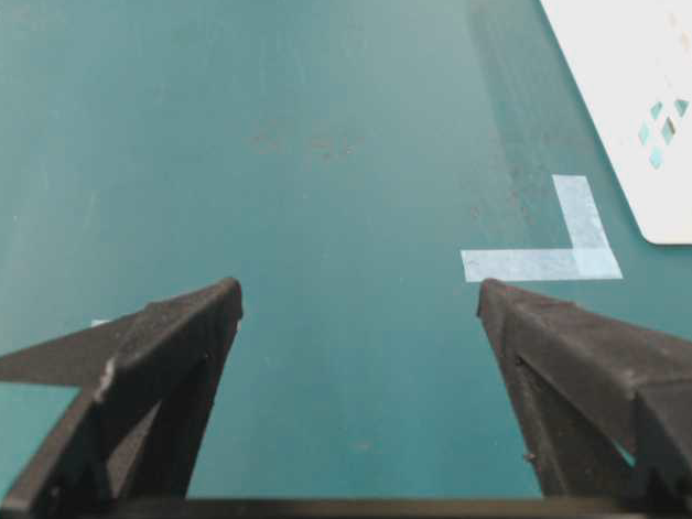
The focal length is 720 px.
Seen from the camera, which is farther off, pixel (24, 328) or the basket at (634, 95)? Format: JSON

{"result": "basket at (634, 95)"}

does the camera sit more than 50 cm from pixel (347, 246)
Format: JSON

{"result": false}

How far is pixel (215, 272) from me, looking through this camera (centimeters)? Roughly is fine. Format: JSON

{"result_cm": 31}

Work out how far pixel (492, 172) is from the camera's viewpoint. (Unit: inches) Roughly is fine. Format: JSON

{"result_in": 14}

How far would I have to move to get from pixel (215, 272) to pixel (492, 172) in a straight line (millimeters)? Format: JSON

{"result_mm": 150}

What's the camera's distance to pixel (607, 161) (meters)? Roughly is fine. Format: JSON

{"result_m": 0.38}

